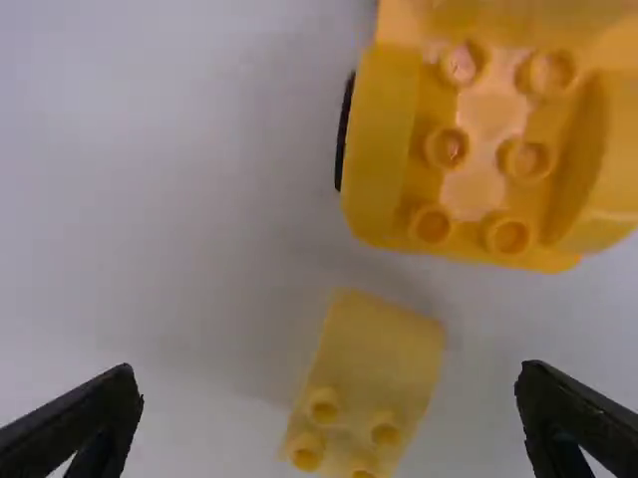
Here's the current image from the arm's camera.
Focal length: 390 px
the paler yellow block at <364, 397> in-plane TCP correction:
right 1 centimeter / down 1 centimeter
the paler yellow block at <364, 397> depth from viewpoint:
10 centimeters
